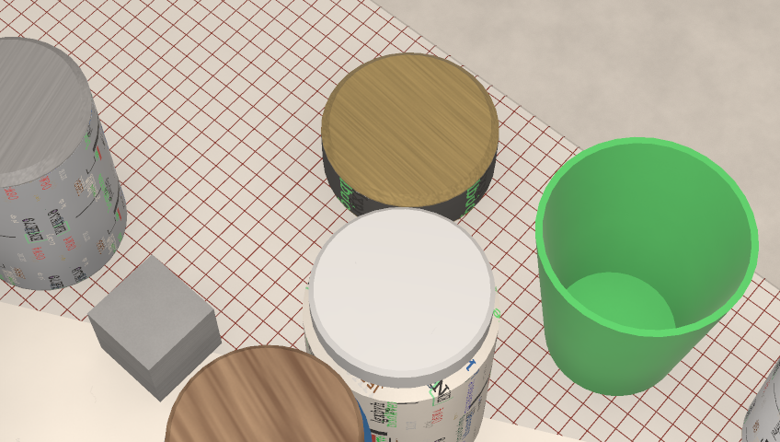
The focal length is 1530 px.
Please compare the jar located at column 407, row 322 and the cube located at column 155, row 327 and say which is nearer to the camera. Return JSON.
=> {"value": "jar"}
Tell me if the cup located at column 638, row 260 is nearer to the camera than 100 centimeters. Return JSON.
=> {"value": true}
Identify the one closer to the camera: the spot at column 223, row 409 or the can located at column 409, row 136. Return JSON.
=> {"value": "spot at column 223, row 409"}
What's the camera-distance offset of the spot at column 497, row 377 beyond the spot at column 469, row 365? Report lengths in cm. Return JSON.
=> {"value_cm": 12}
